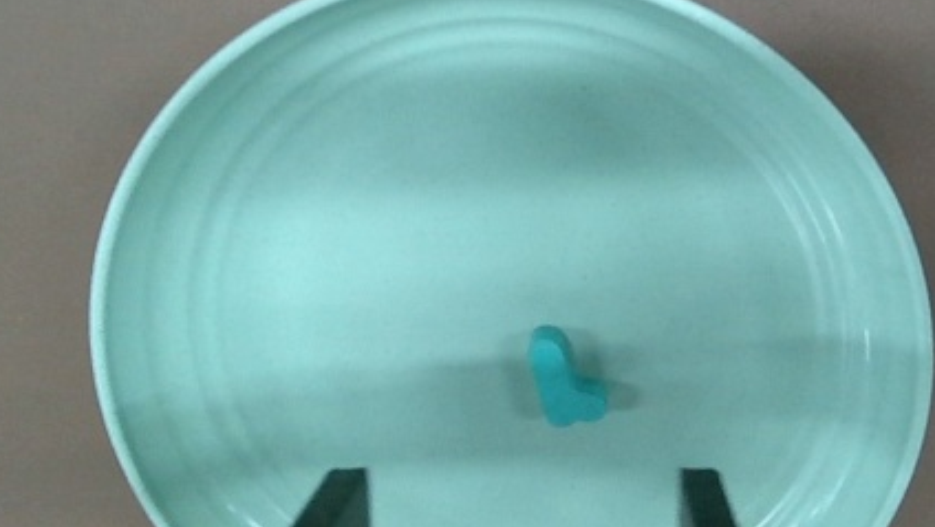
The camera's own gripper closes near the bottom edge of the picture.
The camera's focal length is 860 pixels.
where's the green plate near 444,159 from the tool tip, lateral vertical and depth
Left 2.2 cm, up 6.5 cm and forward 4.9 cm.
